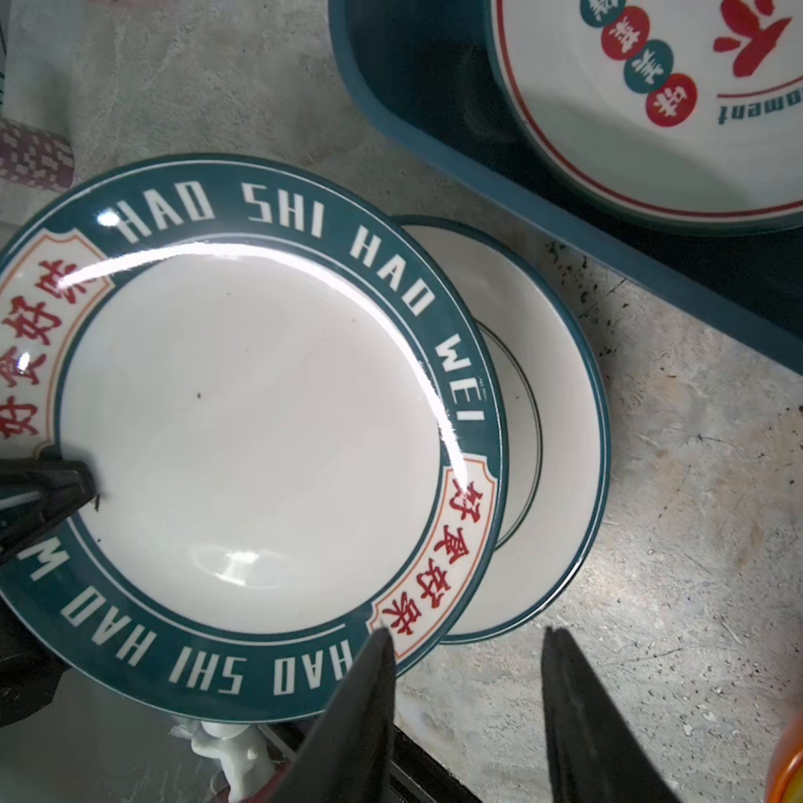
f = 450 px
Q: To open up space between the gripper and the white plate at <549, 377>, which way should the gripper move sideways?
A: Left
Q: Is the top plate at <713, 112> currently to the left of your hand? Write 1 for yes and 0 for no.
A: 0
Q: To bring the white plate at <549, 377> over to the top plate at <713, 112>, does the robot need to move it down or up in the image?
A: Up
